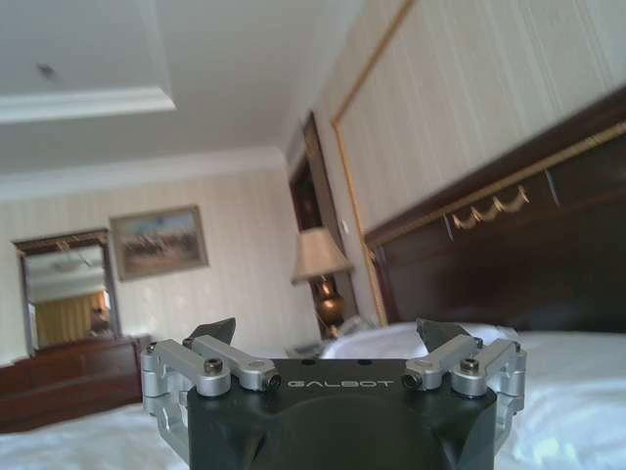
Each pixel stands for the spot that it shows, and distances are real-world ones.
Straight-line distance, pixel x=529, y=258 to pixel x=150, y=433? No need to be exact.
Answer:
Estimated: 1.2 m.
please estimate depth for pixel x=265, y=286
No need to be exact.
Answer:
Approximately 3.7 m.
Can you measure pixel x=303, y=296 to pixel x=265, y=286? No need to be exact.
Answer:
Around 0.4 m.
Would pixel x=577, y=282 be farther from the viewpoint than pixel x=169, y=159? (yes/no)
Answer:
no
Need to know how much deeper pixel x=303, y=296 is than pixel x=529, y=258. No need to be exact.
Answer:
2.7 m farther.
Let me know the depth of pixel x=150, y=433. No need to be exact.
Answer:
It's about 1.1 m away.
